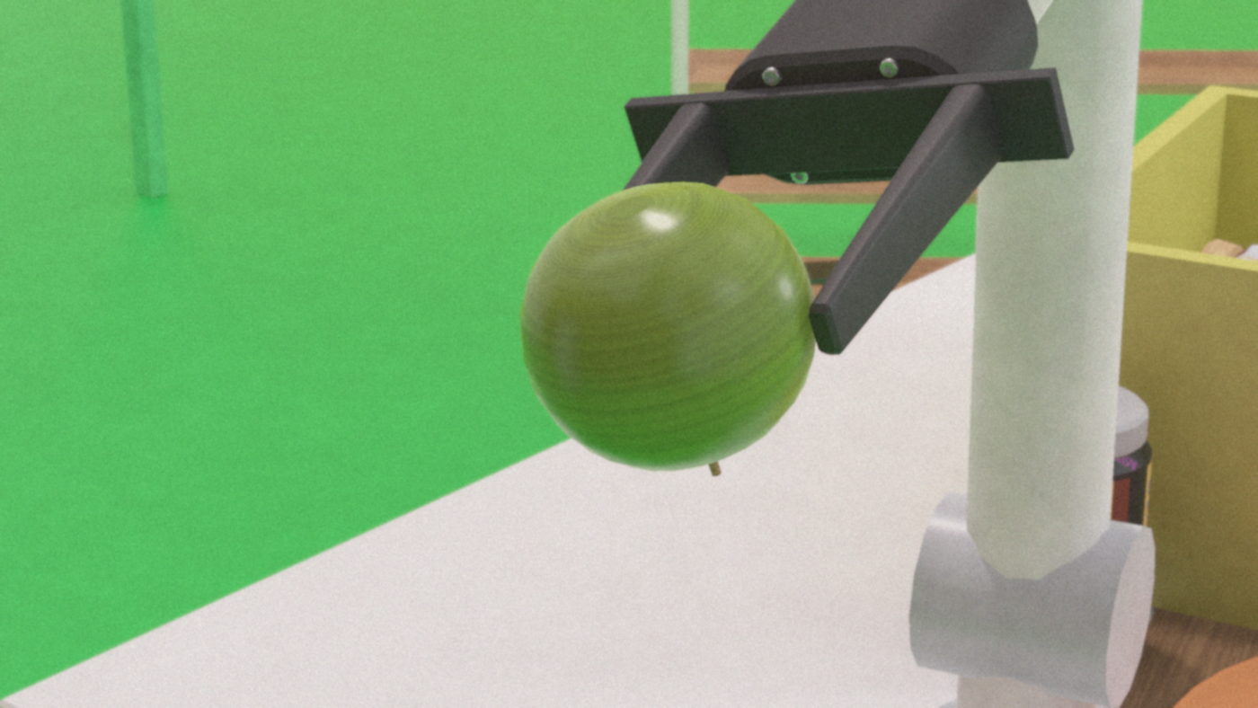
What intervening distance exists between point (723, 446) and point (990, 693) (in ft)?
1.308

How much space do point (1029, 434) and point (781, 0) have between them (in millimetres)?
4494

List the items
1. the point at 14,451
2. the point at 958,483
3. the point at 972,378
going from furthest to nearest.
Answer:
the point at 14,451, the point at 958,483, the point at 972,378

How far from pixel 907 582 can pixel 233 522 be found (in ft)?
5.665

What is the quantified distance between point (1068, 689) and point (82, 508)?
2080 mm

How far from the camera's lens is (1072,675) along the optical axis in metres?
0.884

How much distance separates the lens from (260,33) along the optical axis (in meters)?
5.011

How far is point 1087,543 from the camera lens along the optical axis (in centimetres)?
88.4

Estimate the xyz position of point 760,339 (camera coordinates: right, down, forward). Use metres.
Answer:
(0.029, -0.003, 0.532)

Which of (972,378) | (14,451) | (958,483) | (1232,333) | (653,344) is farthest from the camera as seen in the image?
(14,451)

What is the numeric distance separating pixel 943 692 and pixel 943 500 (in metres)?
0.165

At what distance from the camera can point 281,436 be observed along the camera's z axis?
3.013 meters

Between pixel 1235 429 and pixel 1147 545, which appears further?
pixel 1235 429

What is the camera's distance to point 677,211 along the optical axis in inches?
21.24

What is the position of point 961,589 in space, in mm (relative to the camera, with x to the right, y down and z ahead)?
(123, 87, 893)

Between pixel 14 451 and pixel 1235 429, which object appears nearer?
pixel 1235 429

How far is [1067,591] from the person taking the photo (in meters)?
0.878

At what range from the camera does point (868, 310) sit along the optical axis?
559 millimetres

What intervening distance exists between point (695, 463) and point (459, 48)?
4402 millimetres

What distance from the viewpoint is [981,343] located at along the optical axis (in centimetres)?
86.6

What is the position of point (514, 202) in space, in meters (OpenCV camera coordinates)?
(-0.185, -0.244, 3.915)

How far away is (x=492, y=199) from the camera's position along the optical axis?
3.929 m
